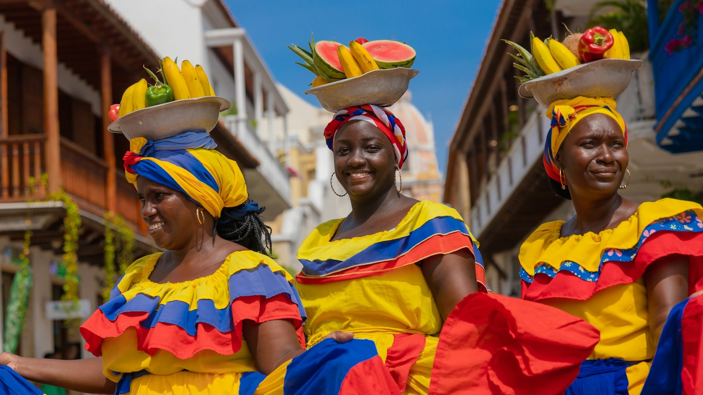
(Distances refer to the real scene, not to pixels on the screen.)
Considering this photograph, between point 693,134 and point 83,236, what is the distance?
919cm

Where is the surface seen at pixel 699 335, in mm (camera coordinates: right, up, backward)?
(1084, -431, -3191)

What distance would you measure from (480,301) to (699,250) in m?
1.04

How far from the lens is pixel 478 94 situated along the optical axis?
1005 inches

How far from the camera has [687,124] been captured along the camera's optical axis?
36.2ft

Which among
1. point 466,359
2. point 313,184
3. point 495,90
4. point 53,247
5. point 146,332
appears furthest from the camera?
point 313,184

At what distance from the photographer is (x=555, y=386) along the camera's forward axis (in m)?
3.33

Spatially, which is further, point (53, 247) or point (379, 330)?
point (53, 247)

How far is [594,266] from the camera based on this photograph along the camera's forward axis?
4052mm

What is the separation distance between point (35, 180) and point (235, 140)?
7.02 metres

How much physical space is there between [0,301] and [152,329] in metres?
11.7

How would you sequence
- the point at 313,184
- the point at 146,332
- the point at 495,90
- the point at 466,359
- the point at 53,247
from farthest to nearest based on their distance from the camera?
the point at 313,184
the point at 495,90
the point at 53,247
the point at 146,332
the point at 466,359

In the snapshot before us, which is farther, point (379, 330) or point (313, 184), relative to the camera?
point (313, 184)

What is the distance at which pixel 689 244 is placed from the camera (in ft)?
12.7

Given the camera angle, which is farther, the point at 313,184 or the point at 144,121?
the point at 313,184

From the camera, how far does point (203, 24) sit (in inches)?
965

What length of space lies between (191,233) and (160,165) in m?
0.30

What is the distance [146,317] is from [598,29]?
7.16 ft

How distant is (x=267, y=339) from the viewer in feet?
12.4

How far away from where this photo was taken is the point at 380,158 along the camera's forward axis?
168 inches

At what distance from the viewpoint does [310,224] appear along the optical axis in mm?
35172

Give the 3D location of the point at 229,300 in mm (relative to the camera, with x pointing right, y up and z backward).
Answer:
(-465, -390, -3909)

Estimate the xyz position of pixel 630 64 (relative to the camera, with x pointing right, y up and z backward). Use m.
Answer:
(1.17, 0.56, -4.31)
